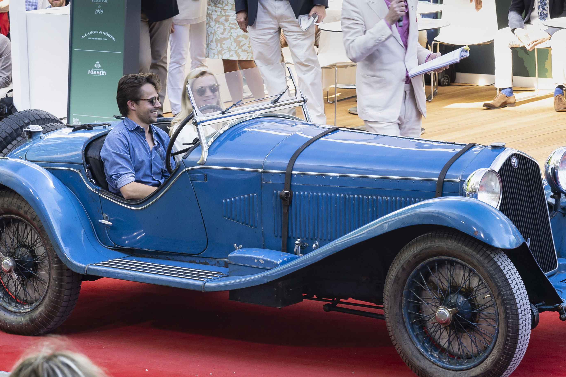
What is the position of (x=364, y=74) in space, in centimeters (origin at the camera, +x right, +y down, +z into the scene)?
(55, -77, 804)

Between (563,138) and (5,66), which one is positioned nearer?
(563,138)

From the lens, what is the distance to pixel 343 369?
5.93 m

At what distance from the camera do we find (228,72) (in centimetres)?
800

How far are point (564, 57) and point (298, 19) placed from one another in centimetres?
305

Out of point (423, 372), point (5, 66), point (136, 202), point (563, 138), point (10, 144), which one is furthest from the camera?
point (5, 66)

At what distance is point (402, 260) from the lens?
18.2ft

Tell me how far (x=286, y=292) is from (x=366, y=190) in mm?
655

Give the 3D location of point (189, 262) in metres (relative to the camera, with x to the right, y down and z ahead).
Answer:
(-0.50, 0.40, 6.45)

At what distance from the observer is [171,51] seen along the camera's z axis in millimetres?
11870

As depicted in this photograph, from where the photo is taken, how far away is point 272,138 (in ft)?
20.9

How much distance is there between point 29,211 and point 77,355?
4.11m

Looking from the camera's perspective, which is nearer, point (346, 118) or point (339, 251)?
point (339, 251)

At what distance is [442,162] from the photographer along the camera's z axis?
228 inches

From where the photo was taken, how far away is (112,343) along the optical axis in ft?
21.6

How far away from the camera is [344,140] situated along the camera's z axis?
6.23 m

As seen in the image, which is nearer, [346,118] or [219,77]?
[219,77]

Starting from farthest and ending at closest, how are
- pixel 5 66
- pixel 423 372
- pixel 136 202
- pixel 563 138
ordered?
pixel 5 66 > pixel 563 138 > pixel 136 202 > pixel 423 372

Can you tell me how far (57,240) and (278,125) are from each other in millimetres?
1341

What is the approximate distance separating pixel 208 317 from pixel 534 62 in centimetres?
700

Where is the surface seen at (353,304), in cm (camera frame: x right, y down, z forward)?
(37, 60, 618)

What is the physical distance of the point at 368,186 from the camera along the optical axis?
19.4ft

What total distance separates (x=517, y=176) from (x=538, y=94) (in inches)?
277
